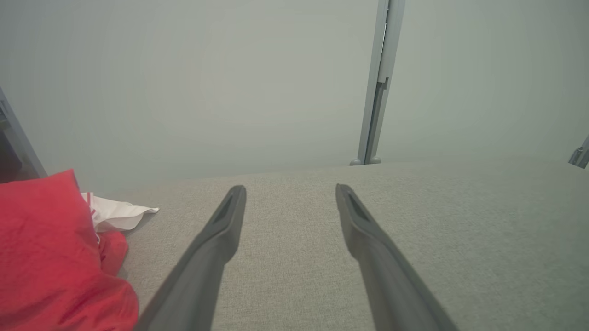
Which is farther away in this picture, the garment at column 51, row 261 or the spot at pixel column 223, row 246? Looks like the garment at column 51, row 261.
